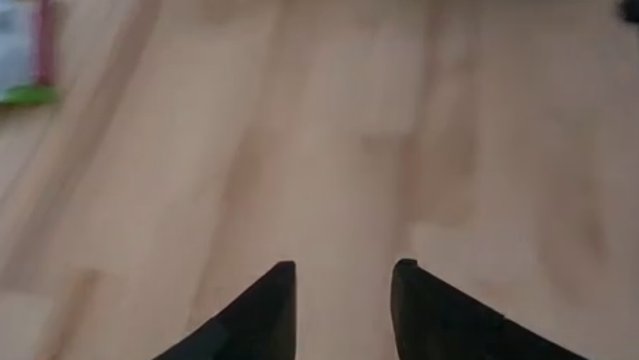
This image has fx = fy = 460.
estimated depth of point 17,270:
30.5 centimeters
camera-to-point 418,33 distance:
43.6 centimeters
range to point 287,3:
45.0 centimeters
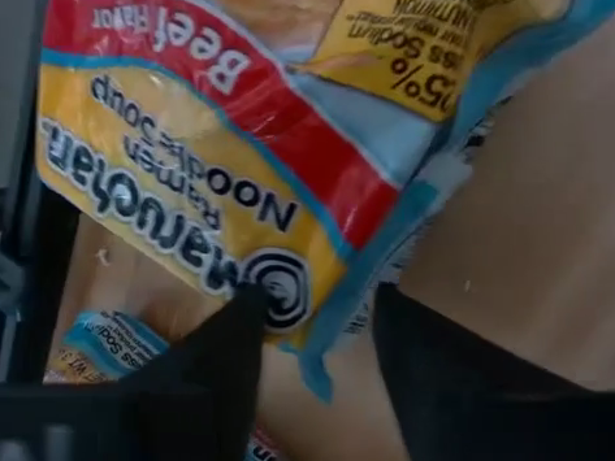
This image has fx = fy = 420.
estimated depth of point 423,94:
7.6 centimeters
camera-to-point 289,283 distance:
8.9 centimeters
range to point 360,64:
7.7 centimeters
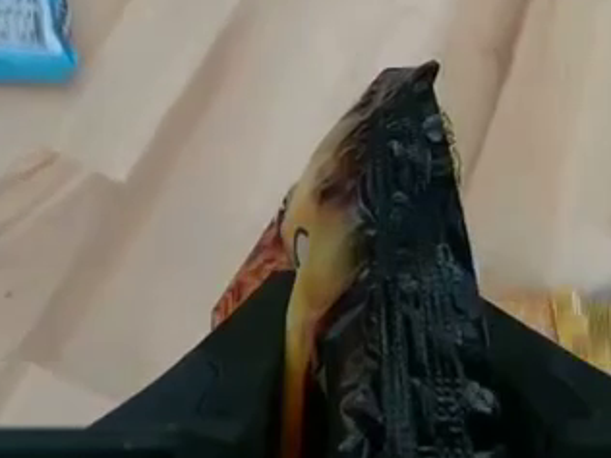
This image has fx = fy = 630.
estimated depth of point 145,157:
26.9 centimeters
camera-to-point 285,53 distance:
29.9 centimeters
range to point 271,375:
7.2 centimeters
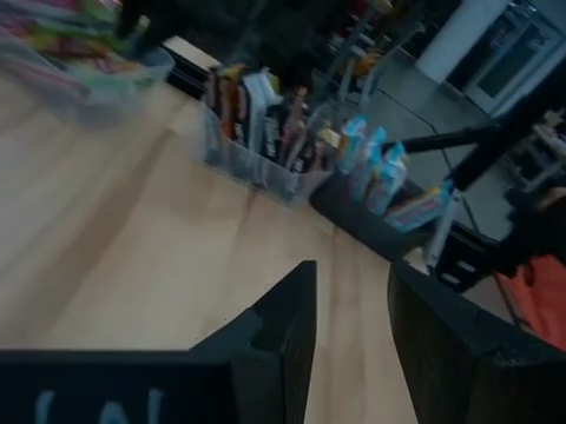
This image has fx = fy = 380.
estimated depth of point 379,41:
291.0 centimeters
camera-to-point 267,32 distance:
54.9 centimeters
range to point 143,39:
40.5 centimeters
